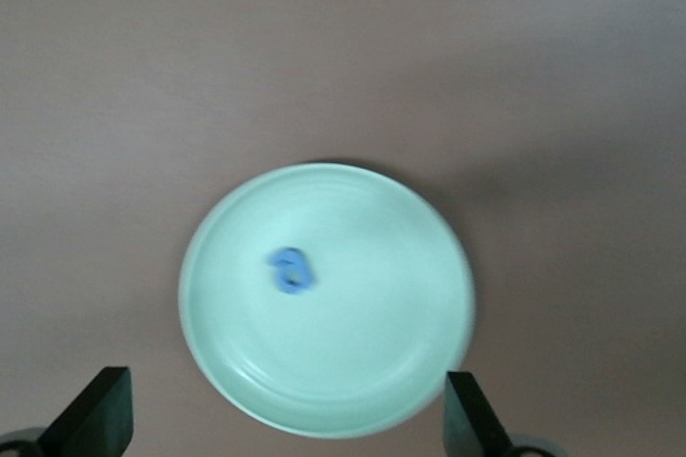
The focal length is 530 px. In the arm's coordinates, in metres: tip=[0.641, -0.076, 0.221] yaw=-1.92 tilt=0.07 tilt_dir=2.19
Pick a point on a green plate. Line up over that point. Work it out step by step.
Green plate: pixel (399, 273)
Spot straight below the gripper: (319, 240)
Offset right in the image ≈ 0.057 m
Offset up in the image ≈ -0.025 m
Image right, in the arm's axes = (cos(yaw), sin(yaw)) = (cos(-1.92), sin(-1.92)) = (-0.342, -0.940)
Image up, in the arm's axes = (-sin(yaw), cos(yaw)) = (0.940, -0.342)
Move = offset right * image right + offset up * image up = 0.057 * (-0.342, -0.940) + (-0.025) * (0.940, -0.342) = (-0.043, -0.045) m
New position = tip + move = (0.641, -0.076) + (-0.043, -0.045) = (0.598, -0.121) m
Length of the move = sqrt((-0.043)^2 + (-0.045)^2) = 0.062 m
Lined up already (within 0.02 m)? 0.062 >= 0.02, so no
